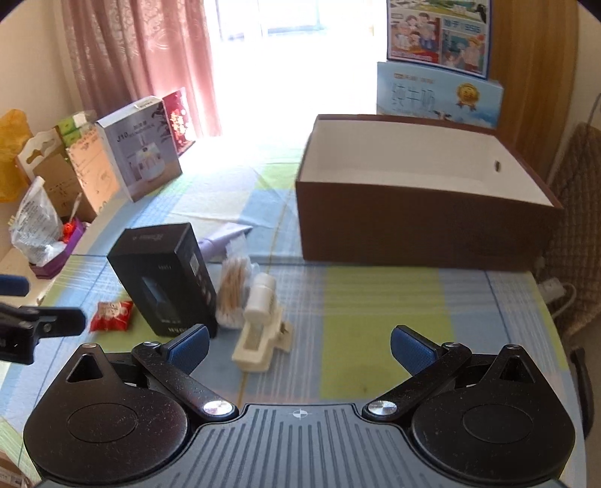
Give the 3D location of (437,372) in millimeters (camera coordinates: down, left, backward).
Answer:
(33, -40, -70)

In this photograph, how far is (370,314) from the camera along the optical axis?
30.7 cm

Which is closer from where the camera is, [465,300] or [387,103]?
[465,300]

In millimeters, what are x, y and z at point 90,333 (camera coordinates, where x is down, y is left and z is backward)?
(102, 289, -300)

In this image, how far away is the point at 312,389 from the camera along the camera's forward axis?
0.251 m

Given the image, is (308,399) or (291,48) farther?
(291,48)

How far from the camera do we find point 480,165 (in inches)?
17.65

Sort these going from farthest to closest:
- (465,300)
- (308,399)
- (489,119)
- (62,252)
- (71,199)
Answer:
(71,199) > (62,252) > (489,119) > (465,300) > (308,399)

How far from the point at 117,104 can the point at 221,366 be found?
187.9 centimetres

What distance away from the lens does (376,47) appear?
1.216m

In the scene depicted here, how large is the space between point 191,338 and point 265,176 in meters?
0.468

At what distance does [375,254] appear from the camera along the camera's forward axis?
1.117 feet

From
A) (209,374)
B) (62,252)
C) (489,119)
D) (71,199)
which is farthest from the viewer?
(71,199)

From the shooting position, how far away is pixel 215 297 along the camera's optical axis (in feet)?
0.975

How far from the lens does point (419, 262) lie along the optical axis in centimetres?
33.9

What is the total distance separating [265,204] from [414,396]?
1.423 ft

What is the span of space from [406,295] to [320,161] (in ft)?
1.017

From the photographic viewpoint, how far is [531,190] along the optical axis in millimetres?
301

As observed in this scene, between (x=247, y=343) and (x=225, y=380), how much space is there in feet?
0.155

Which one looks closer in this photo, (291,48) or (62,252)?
(62,252)

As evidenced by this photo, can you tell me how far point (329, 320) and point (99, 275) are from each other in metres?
0.375

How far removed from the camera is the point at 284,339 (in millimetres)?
281

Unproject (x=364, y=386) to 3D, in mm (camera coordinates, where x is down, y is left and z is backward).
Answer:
(122, -62, -248)
